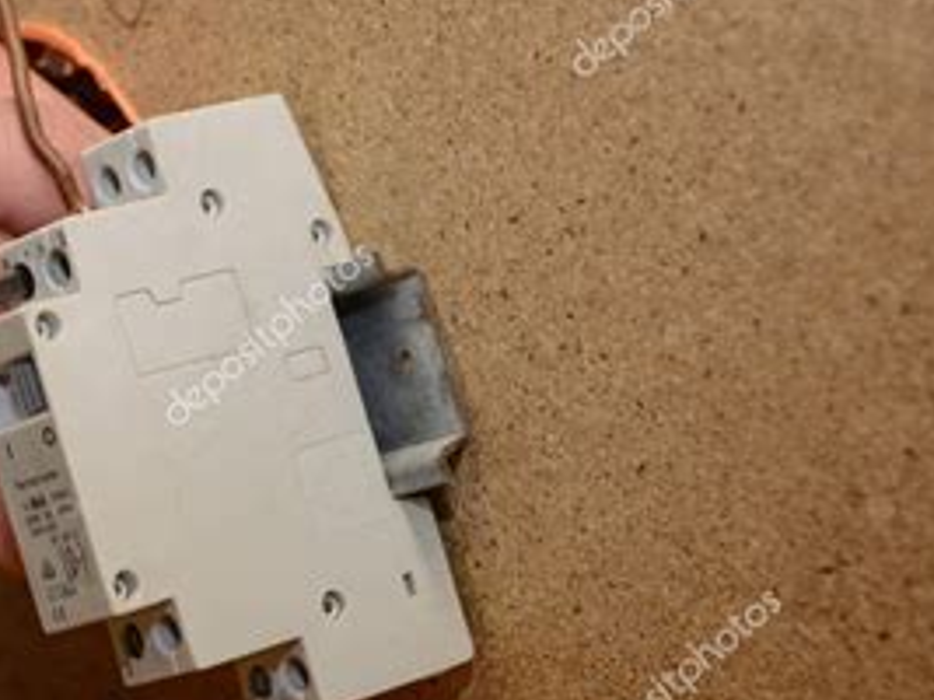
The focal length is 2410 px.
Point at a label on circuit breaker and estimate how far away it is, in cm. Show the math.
Location: (47, 526)
Opposite edges: (26, 428), (71, 624)
Apparent size = sqrt((71 - 26)^2 + (624 - 428)^2) = 201 px
Physical size: about 2.7 cm
Distance from the camera = focal length * physical size / apparent size = 2410 * 2.7 / 201 = 32.4 cm
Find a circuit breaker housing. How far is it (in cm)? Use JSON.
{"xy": [218, 428], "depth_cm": 32.8}
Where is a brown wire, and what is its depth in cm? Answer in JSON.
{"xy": [12, 43], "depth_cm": 36.8}
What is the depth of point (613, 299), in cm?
31.3
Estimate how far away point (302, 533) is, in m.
0.33
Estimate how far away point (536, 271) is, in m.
0.32
